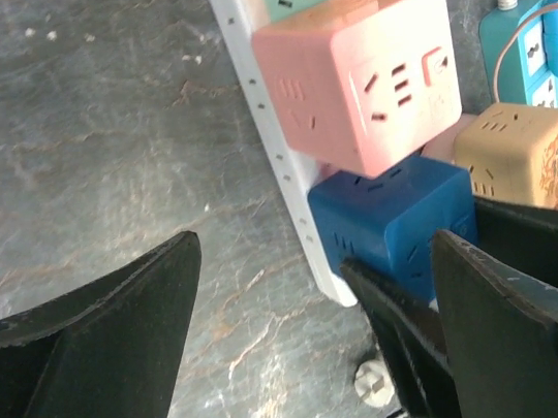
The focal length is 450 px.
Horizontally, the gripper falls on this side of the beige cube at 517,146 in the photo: left
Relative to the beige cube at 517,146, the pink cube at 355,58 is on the left in the image.
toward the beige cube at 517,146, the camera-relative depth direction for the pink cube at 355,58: farther
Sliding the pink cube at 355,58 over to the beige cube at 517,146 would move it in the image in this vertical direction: down.
